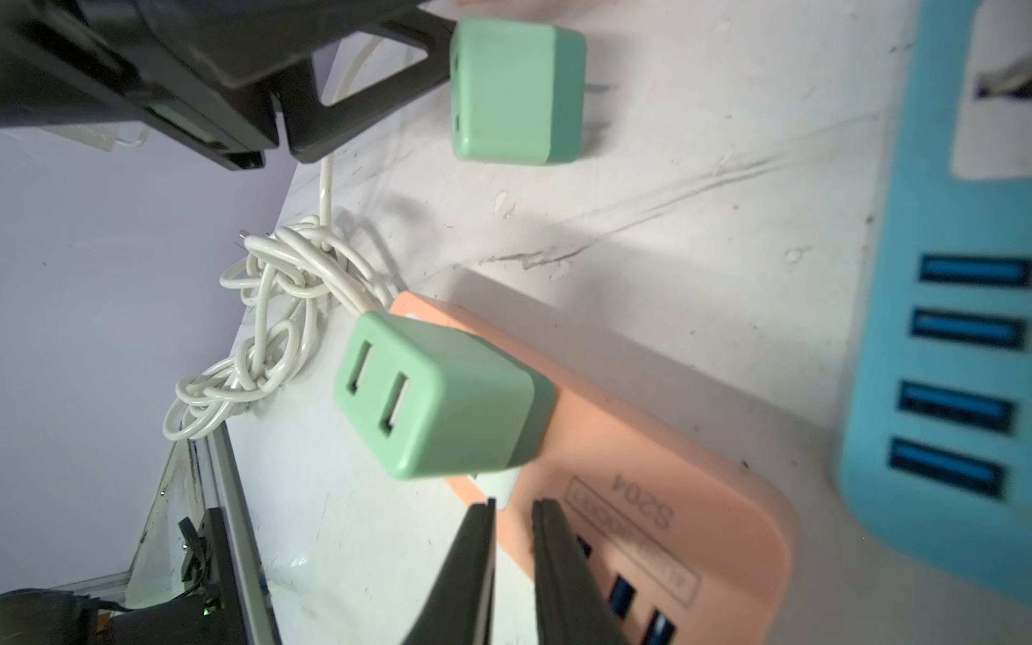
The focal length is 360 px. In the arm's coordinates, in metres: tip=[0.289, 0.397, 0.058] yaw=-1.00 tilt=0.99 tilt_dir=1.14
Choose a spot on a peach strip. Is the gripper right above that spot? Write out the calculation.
Peach strip: at (643, 446)
Where the gripper would land: (538, 516)
Offset right in the image ≈ 0.032 m
Offset up in the image ≈ 0.017 m
Image right, in the arm's axes = (cos(yaw), sin(yaw)) = (cos(-1.00), sin(-1.00)) = (0.540, -0.841)
Image up, in the arm's axes = (-sin(yaw), cos(yaw)) = (0.841, 0.540)
Move = offset right · image right + offset up · image up = 0.032 · (0.540, -0.841) + 0.017 · (0.841, 0.540) = (0.032, -0.018) m
Target = tip + move = (0.289, 0.397) + (0.032, -0.018) = (0.321, 0.379) m
Length of the move = √(0.032² + (-0.018)²) = 0.037 m
Lined up (within 0.02 m)? 0.037 ≥ 0.02, so no
